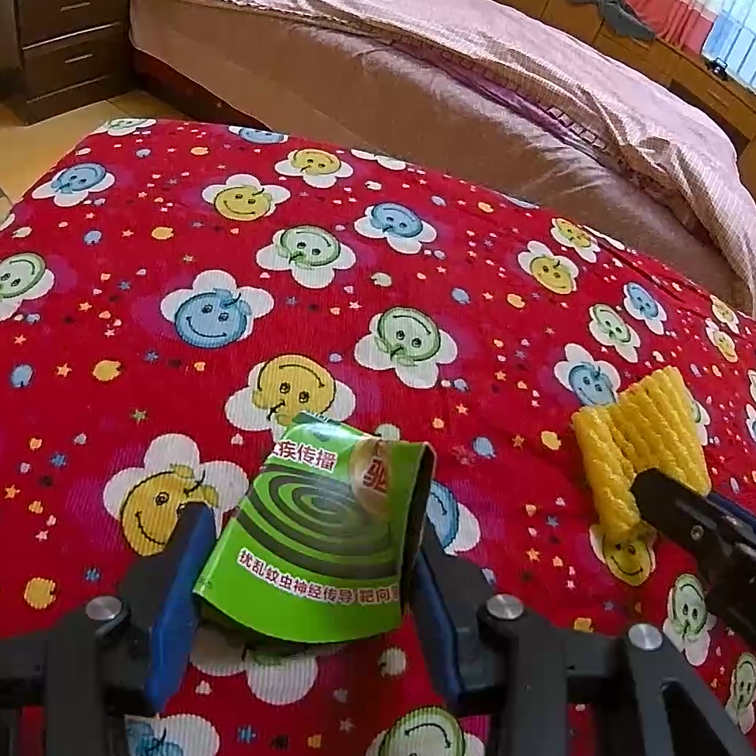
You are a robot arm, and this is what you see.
- Not the length, the width: how wide is the green carton scrap near [325, 547], in m? Digits only.
= 0.041
- From where the camera stands, is the dark nightstand near [64, 43] or the green carton scrap near [325, 547] closer?
= green carton scrap
- I'd like to know the distance between the dark nightstand near [64, 43] and the bed near [396, 51]. I need it in m. Digits only.
= 1.059
- How far does the bed near [396, 51] lie from the point of view of this shot, in m? Digits only.
= 0.797
